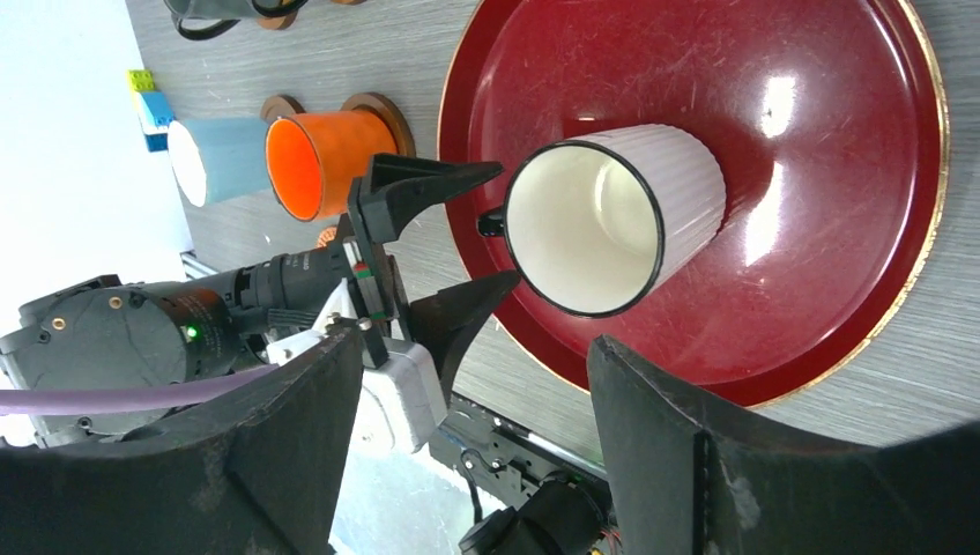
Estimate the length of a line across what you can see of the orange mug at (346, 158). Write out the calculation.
Actual size: about 11.6 cm
Endpoints: (268, 174), (396, 148)
Size in the image = sqrt((396 - 268)^2 + (174 - 148)^2) = 131 px
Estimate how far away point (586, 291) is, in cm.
26.9
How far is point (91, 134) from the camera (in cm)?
83.2
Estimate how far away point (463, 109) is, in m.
0.38
